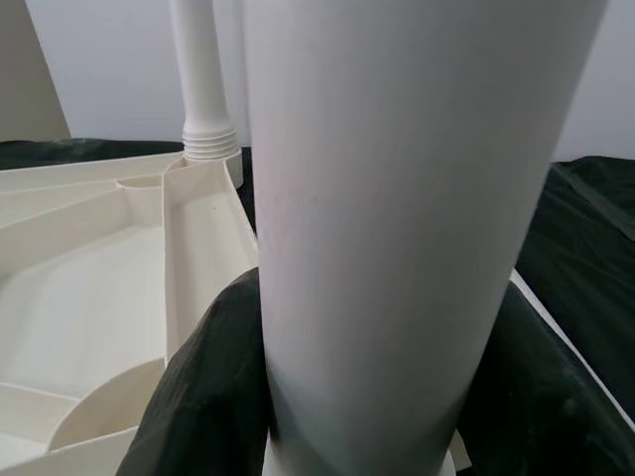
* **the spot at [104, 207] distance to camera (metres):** 0.37
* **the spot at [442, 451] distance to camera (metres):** 0.07
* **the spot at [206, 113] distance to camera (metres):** 0.41
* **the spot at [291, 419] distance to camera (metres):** 0.06
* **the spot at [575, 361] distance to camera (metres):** 0.06
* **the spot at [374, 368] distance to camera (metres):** 0.05
